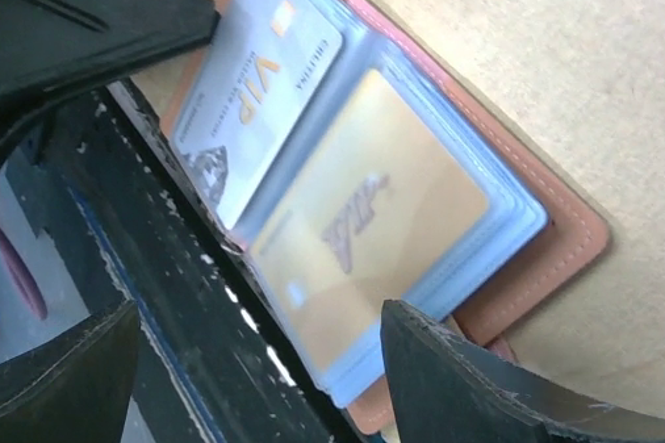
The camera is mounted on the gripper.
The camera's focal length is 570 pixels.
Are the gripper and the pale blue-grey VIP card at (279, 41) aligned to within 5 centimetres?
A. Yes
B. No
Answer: A
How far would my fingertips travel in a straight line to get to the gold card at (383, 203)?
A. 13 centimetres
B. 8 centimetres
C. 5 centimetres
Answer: C
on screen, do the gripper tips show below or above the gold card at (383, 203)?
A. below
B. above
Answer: A
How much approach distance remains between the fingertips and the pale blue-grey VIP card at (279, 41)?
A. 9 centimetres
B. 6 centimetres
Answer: A
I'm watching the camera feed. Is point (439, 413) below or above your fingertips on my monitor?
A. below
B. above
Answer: A
